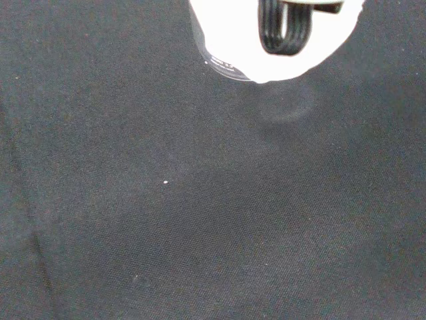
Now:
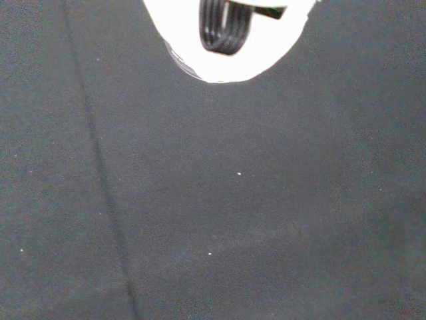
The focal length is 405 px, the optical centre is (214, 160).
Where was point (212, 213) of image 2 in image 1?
[167, 121]
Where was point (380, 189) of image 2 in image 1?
[418, 73]
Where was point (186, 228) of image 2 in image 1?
[127, 145]
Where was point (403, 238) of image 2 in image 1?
out of view
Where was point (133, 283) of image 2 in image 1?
[42, 233]
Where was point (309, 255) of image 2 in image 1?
[319, 173]
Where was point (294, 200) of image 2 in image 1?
[292, 95]
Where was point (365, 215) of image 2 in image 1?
[399, 111]
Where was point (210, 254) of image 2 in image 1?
[165, 182]
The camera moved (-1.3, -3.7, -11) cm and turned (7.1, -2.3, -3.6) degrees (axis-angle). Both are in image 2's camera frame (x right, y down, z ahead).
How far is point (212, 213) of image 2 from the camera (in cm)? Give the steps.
In image 1: (167, 121)
Lens distortion: small
Without the rotation = (167, 121) rotated by (-7.1, 2.3, 3.6) degrees = (185, 169)
Shift in y = 169 - 213 = -44 px
Pixels from centre = 169 - 160 = 9 px
Depth = (focal length * move down - pixels from centre * move ahead) / shift = (405 * (-3.7) - 9 * (-11)) / (-44) = (-1498.5 - (-99)) / (-44) = -1399.5 / (-44) = 31.8 cm
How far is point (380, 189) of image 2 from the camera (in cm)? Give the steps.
In image 1: (418, 73)
Lens distortion: small
Without the rotation = (418, 73) rotated by (-7.1, 2.3, 3.6) degrees = (439, 137)
Shift in x = 439 - 380 = 59 px
Pixels from centre = 439 - 214 = 225 px
Depth = (focal length * move right - pixels from centre * move ahead) / shift = (405 * (-1.3) - 225 * (-11)) / 59 = (-526.5 - (-2475)) / 59 = 1948.5 / 59 = 33.0 cm
